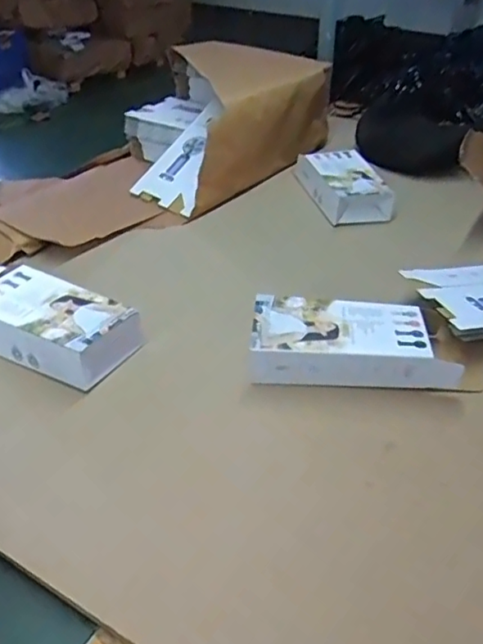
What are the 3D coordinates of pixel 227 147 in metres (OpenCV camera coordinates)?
(-0.023, -0.287, 0.936)

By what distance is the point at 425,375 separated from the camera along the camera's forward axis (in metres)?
0.596

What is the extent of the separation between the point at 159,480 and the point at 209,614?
13.7 cm

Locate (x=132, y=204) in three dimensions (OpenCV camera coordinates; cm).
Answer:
(-18.9, -20.3, 98.3)

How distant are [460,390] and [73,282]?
0.461m

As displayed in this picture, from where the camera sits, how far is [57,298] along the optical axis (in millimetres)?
657

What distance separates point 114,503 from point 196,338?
0.188 metres

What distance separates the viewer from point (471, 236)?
0.929 meters

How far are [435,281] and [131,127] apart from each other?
0.700 m

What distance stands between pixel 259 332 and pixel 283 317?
0.037 m

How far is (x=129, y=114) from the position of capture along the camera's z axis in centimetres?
111.3

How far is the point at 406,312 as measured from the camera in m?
0.631

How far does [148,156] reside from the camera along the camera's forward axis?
113.1 cm

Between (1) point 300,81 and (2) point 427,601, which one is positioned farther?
(1) point 300,81

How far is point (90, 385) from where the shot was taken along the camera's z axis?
595mm

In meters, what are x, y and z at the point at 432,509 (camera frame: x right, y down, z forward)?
(0.172, 0.168, 0.506)

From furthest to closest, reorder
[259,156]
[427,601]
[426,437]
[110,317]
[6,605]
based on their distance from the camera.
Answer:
[259,156] > [110,317] > [426,437] > [427,601] > [6,605]

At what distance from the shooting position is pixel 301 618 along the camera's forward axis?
1.766 ft

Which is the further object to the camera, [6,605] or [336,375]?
[336,375]

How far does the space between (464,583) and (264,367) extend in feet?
0.895

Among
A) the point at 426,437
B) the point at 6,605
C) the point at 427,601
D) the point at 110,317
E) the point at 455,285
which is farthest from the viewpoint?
the point at 455,285

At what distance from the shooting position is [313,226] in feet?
3.141

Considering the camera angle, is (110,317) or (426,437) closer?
(426,437)
